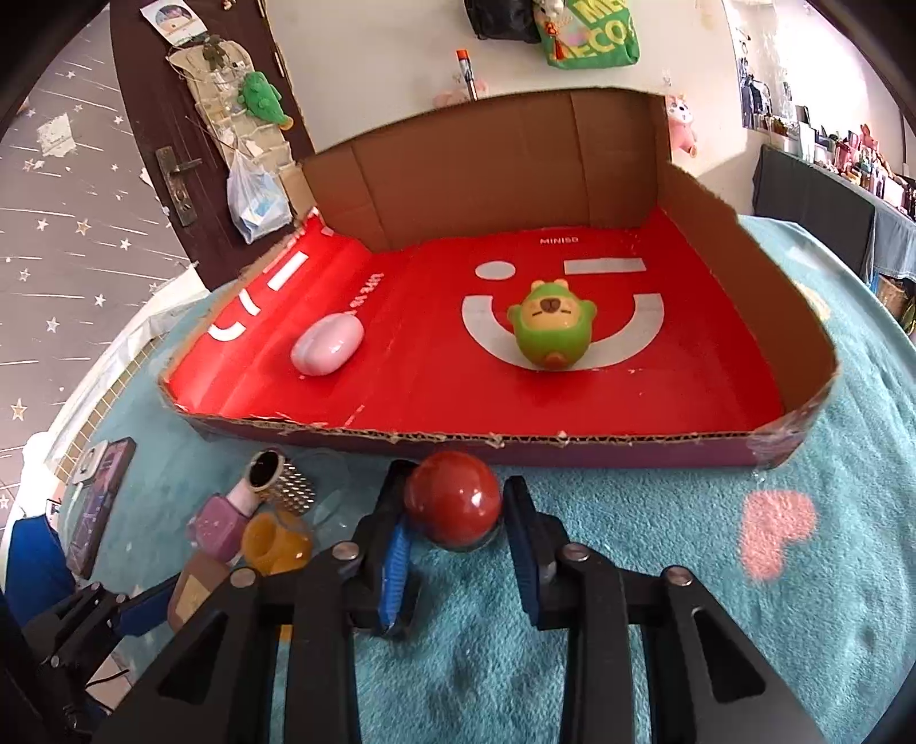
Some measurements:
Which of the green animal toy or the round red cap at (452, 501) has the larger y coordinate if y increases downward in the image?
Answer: the round red cap
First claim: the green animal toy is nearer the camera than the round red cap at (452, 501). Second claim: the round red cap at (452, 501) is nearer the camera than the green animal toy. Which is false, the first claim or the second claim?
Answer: the first claim
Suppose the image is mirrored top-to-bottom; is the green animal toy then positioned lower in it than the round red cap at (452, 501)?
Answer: yes
